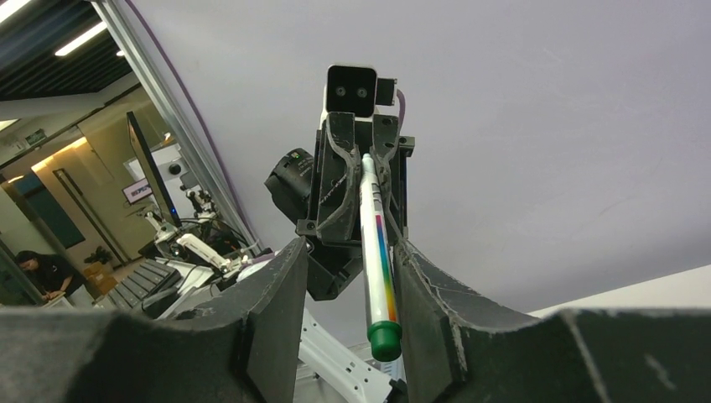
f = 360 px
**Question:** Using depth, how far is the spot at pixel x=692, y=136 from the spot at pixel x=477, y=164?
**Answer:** Roughly 36.2 cm

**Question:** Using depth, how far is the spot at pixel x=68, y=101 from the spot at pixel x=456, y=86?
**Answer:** Roughly 495.4 cm

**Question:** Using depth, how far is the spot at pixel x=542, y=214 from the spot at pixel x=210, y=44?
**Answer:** Roughly 71.5 cm

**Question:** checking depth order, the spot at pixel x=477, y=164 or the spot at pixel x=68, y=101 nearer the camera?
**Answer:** The spot at pixel x=477, y=164

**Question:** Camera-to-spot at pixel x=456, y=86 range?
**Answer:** Roughly 64.5 cm

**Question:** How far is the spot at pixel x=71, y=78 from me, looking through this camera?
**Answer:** Roughly 390.4 cm

